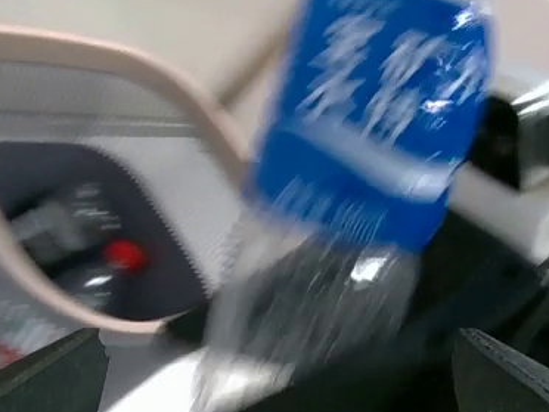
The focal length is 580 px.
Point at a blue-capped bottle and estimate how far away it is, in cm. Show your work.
Location: (375, 114)
Edge pixels: (260, 143), (447, 198)
Size in pixels = sqrt((447 - 260)^2 + (198 - 143)^2) = 195 px
Actual size ≈ 5.6 cm
Depth = focal length * actual size / size in pixels = 580 * 5.6 / 195 = 16.7 cm
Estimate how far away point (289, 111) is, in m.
0.16
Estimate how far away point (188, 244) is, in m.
0.54
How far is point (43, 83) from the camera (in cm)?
44.0
